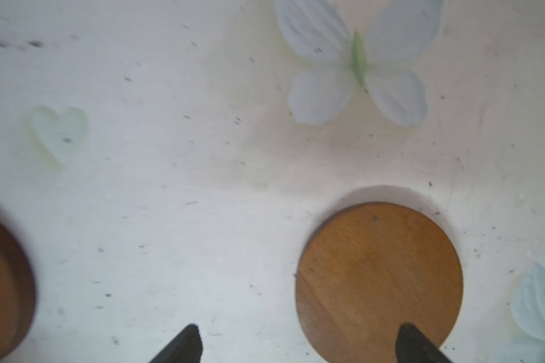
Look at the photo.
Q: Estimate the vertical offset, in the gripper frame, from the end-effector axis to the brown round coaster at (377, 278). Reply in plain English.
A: The gripper should go 2.2 cm down.
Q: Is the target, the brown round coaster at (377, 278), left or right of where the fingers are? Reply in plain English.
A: Right, judging by the image.
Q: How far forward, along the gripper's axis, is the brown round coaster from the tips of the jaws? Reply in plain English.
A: Approx. 5.3 cm.
